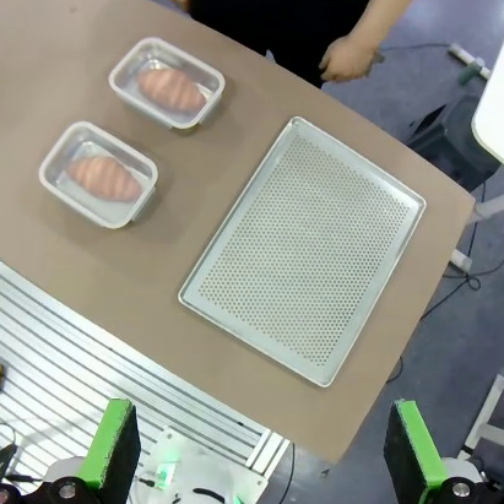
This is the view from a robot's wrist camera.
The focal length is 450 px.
**How wide is the perforated tray from the gripper's point of view?**
0.301 meters

**How much distance separates the camera from the perforated tray?**
0.778 meters

